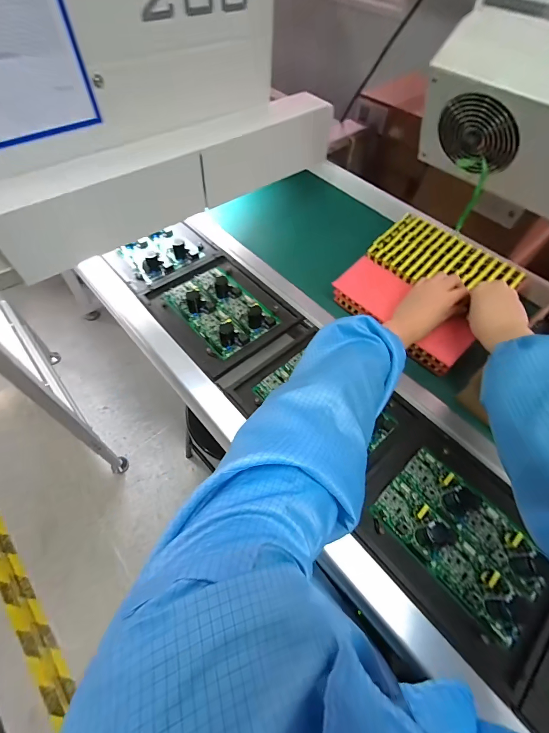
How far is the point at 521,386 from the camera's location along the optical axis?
347 millimetres

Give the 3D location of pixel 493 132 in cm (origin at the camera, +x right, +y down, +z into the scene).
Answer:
(28.9, -30.9, 43.1)

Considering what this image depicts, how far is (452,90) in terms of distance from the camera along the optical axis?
43.0 centimetres

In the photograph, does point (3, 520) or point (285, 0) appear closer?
point (3, 520)

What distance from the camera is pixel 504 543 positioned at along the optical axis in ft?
1.54

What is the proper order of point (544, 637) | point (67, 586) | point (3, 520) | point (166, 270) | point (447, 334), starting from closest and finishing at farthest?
point (544, 637), point (447, 334), point (166, 270), point (67, 586), point (3, 520)

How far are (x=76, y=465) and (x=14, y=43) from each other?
1126mm

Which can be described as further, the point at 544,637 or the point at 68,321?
the point at 68,321

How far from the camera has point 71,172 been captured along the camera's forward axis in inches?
21.41

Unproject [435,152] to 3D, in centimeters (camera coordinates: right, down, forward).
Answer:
(25.0, -33.2, 50.5)

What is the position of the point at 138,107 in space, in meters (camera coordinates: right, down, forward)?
(-0.244, -0.466, 0.586)

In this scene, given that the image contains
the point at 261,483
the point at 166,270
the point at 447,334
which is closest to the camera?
the point at 261,483

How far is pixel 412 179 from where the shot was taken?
3.026 feet

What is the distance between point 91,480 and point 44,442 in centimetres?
23.9

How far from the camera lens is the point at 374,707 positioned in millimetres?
169

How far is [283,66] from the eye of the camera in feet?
5.28

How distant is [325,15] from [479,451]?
6.440ft

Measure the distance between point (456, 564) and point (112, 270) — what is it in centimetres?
82.4

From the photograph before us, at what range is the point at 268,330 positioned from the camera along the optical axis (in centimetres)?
66.4

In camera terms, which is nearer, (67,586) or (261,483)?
(261,483)

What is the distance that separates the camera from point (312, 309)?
700 mm

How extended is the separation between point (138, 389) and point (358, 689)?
137.0 cm

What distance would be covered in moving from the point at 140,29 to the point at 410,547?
2.889ft
